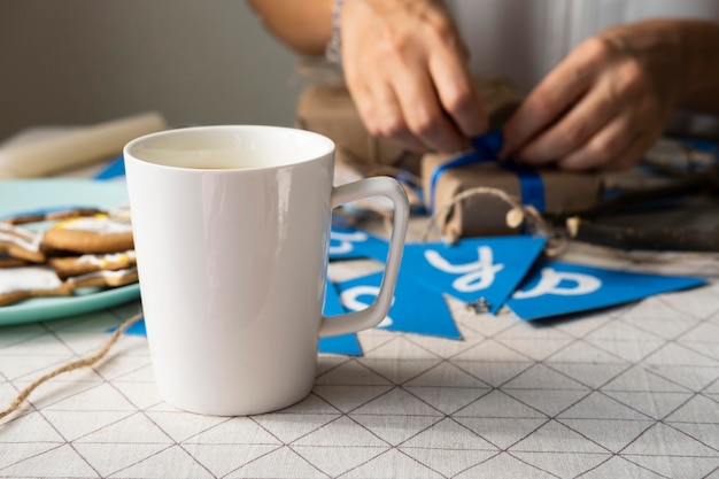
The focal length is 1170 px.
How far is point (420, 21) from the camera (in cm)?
68.4
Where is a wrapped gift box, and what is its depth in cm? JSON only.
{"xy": [493, 205], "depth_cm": 65.7}
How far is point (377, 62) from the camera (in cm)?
68.9
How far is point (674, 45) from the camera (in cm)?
74.3
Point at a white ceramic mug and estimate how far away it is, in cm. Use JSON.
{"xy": [241, 261], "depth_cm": 46.8}
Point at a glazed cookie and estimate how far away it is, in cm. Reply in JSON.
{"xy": [91, 234], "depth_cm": 58.8}
